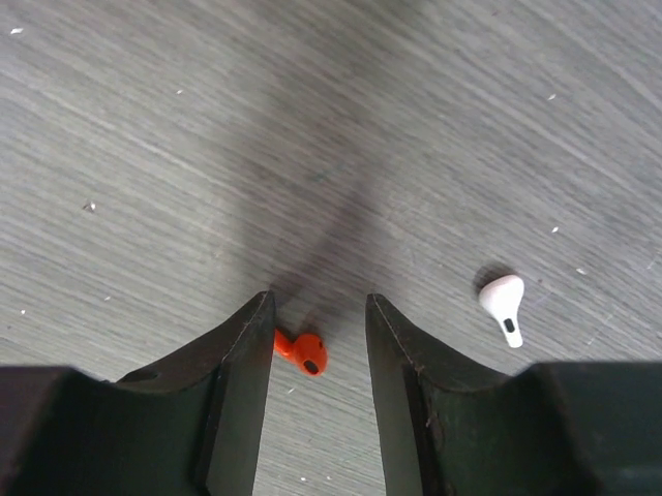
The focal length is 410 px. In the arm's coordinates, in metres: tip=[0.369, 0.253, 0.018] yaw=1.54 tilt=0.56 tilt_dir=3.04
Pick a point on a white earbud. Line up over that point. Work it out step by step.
White earbud: at (500, 297)
Where the gripper would land: (319, 297)
Gap right in the picture ≈ 0.064 m
Gap up in the picture ≈ 0.004 m
Picture right, in the arm's axes = (cos(yaw), sin(yaw)) = (cos(1.54), sin(1.54)) = (0.031, 1.000)
Picture up, in the arm's axes = (-sin(yaw), cos(yaw)) = (-1.000, 0.031)
Move = gap right × picture right + gap up × picture up = 0.064 × (0.031, 1.000) + 0.004 × (-1.000, 0.031) = (-0.002, 0.064) m
Goal = tip + move = (0.369, 0.253) + (-0.002, 0.064) = (0.367, 0.317) m
Distance to move = √((-0.002)² + 0.064²) = 0.064 m
Already lined up (within 0.02 m)? 0.064 ≥ 0.02, so no
